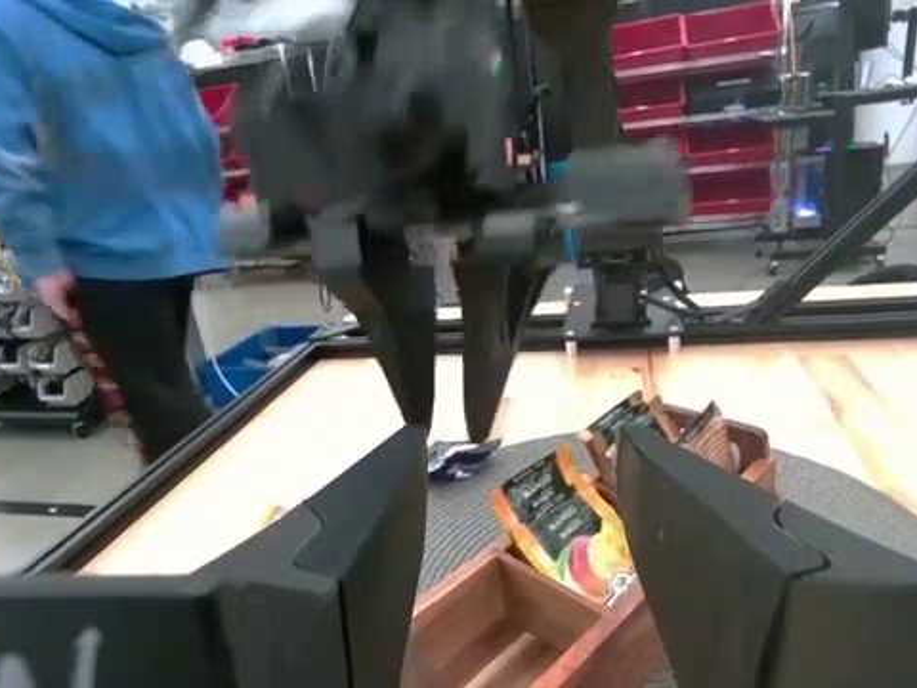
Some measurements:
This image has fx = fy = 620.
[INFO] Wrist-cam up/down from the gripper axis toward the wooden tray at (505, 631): Down
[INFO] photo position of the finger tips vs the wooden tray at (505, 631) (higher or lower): Higher
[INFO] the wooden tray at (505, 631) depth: 30.9cm
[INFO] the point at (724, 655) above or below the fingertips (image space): Below
